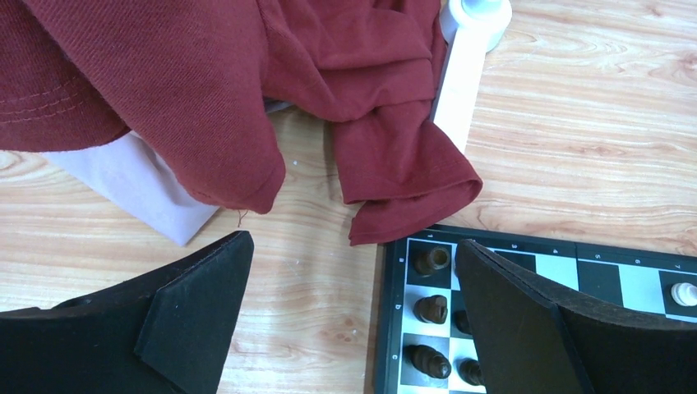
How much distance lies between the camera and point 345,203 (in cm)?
24.8

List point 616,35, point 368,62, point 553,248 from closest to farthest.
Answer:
point 368,62, point 553,248, point 616,35

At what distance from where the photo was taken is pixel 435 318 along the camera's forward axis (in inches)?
8.12

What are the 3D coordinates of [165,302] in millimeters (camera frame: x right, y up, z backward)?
(-44, -24, -83)

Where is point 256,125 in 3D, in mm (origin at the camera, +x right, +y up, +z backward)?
(-34, 26, -123)

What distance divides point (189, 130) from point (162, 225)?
15.6 cm

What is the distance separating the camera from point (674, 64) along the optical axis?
0.35 m

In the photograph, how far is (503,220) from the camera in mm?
281

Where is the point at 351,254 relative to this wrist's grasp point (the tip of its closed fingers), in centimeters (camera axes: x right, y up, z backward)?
(-0.2, -2.2, -11.3)

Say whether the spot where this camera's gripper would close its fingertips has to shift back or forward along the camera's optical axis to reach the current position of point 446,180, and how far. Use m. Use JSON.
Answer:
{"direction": "forward", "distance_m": 0.085}

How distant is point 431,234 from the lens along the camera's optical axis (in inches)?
10.08

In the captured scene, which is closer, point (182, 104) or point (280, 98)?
point (182, 104)

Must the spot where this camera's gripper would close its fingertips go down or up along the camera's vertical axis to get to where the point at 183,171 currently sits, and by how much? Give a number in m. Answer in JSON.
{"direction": "up", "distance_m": 0.029}

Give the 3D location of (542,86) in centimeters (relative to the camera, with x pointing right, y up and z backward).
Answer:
(17.4, 10.5, -32.4)

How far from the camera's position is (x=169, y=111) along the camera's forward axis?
4.14 inches

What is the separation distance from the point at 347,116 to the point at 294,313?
14.3 centimetres

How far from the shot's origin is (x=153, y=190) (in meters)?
0.24

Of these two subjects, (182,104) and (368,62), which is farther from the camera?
(368,62)

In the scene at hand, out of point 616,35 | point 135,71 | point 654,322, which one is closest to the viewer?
point 654,322

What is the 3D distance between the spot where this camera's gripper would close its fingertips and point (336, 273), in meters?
0.11

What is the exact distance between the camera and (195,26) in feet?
0.30

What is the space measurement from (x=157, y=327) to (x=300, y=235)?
18.4 cm

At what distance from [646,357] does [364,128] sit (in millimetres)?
231

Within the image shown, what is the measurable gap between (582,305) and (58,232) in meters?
0.31

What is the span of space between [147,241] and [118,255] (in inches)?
0.82

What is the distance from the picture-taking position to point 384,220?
23.9cm

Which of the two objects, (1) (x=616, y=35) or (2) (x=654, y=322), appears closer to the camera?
(2) (x=654, y=322)
